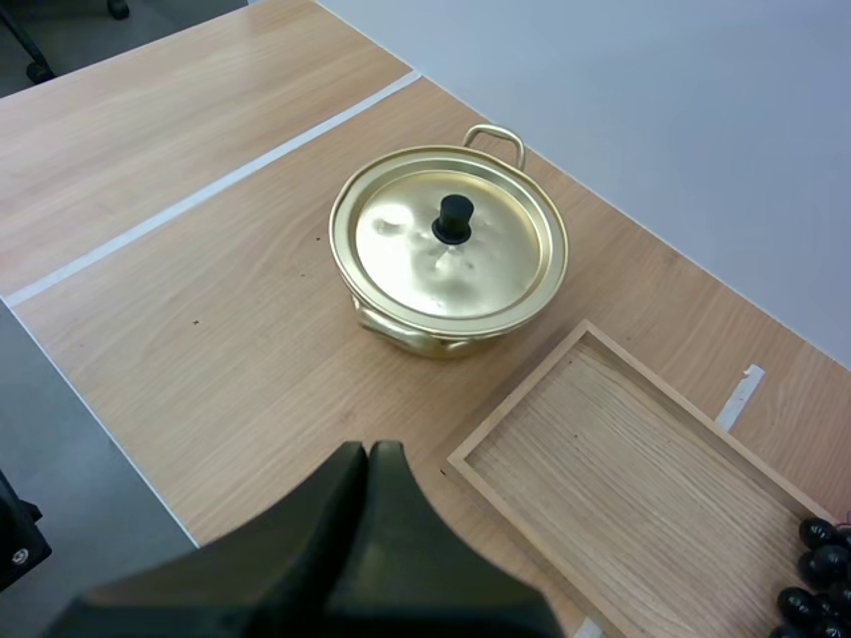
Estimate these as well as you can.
**Question:** What size is the black knob located at 455,217 along its longest edge?
(1) 7.2 cm (2) 15.5 cm (3) 1.6 cm (4) 3.4 cm
**Answer:** 4

**Question:** width of the black knob located at 455,217?
**Answer:** 2.2 cm

**Question:** Find the depth of the grapes located at 817,585.
(1) 31.9 cm (2) 67.5 cm
**Answer:** 1

